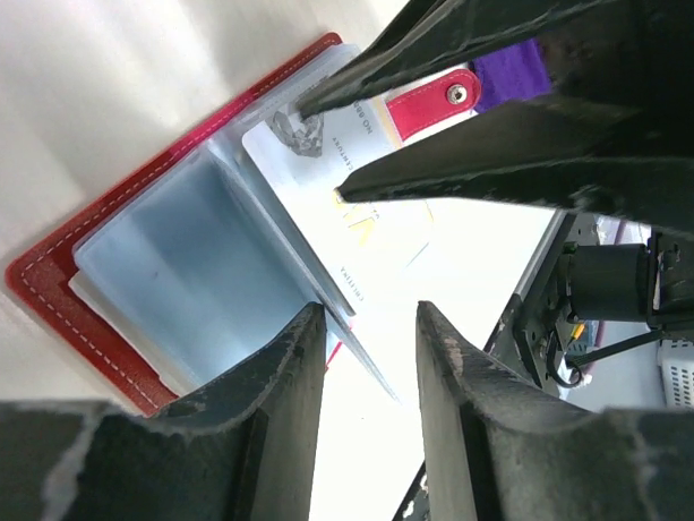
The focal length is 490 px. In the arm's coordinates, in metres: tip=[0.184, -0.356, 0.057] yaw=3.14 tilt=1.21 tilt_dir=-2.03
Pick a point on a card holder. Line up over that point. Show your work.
Card holder: pixel (193, 204)
Spot straight below the gripper: (265, 312)
Offset right in the picture ~ -0.037 m
Offset up in the picture ~ 0.033 m
Picture right, in the arm's axes = (cos(yaw), sin(yaw)) = (cos(3.14), sin(3.14)) = (-1.000, 0.002)
Picture up, in the arm's axes = (-sin(yaw), cos(yaw)) = (-0.002, -1.000)
Move = offset right * picture right + offset up * picture up = -0.037 * (-1.000, 0.002) + 0.033 * (-0.002, -1.000) = (0.037, -0.033) m
Target = tip + move = (0.184, -0.356) + (0.037, -0.033) = (0.221, -0.389) m
Length of the move = sqrt(0.037**2 + (-0.033)**2) = 0.050 m
Lined up already (within 0.02 m)? 0.050 >= 0.02, so no
